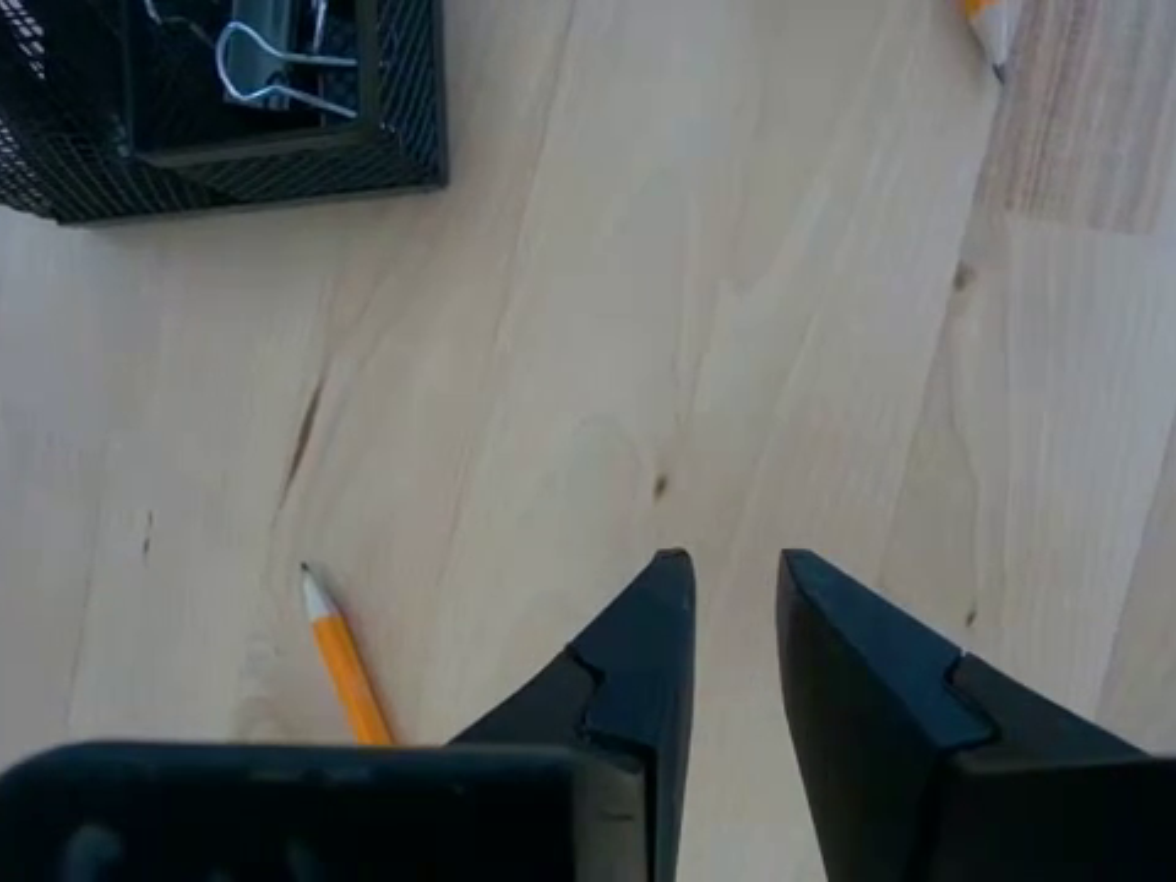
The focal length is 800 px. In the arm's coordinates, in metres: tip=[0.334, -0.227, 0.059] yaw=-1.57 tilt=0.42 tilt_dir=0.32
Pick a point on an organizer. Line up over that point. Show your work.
Organizer: at (167, 99)
Going straight down, the gripper lands at: (729, 551)
Error right in the picture ~ -0.113 m
Error up in the picture ~ 0.094 m
Picture right, in the arm's axes = (cos(yaw), sin(yaw)) = (cos(-1.57), sin(-1.57)) = (0.001, -1.000)
Picture up, in the arm's axes = (-sin(yaw), cos(yaw)) = (1.000, 0.001)
Move = error right * picture right + error up * picture up = -0.113 * (0.001, -1.000) + 0.094 * (1.000, 0.001) = (0.094, 0.113) m
New position = tip + move = (0.334, -0.227) + (0.094, 0.113) = (0.428, -0.114) m
Length of the move = sqrt(0.094**2 + 0.113**2) = 0.147 m
Already lined up (within 0.02 m)? 0.147 >= 0.02, so no
